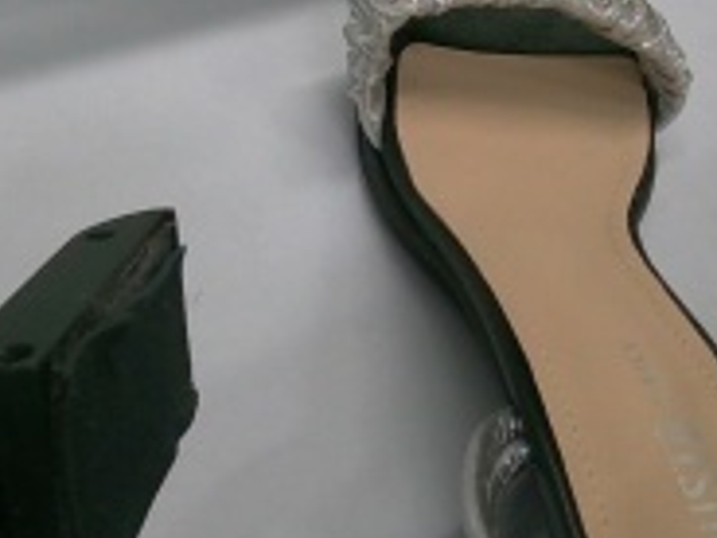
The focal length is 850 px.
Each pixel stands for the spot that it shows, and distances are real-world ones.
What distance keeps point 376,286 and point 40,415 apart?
137mm

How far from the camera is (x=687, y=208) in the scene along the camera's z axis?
0.807 feet

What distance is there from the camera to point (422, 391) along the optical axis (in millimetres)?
193

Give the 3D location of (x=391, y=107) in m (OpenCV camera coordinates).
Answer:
(0.009, -0.041, 0.213)

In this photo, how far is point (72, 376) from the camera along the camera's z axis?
7.4 cm

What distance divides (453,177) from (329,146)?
40 mm

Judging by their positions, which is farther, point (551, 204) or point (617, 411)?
point (551, 204)

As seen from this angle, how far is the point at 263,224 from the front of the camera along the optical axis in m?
0.207

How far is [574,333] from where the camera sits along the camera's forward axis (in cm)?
16.4

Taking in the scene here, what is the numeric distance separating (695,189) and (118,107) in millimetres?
167

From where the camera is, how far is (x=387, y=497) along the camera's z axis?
17.8 centimetres

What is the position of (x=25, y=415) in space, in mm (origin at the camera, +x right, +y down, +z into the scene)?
(-28, 12, 72)

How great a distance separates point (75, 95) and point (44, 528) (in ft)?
0.520

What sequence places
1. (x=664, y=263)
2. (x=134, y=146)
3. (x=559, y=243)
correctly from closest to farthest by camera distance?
(x=559, y=243)
(x=134, y=146)
(x=664, y=263)

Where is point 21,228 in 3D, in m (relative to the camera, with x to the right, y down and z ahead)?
(-0.074, -0.009, 0.191)

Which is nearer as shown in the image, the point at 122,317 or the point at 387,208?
the point at 122,317

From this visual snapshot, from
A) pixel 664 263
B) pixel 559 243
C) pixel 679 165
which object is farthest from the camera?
pixel 679 165

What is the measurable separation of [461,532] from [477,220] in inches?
2.68

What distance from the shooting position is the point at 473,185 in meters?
0.199

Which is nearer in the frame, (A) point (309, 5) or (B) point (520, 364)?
(B) point (520, 364)

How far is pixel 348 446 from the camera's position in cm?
18.2

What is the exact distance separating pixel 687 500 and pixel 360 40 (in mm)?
130

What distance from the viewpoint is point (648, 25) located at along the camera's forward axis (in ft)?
0.733
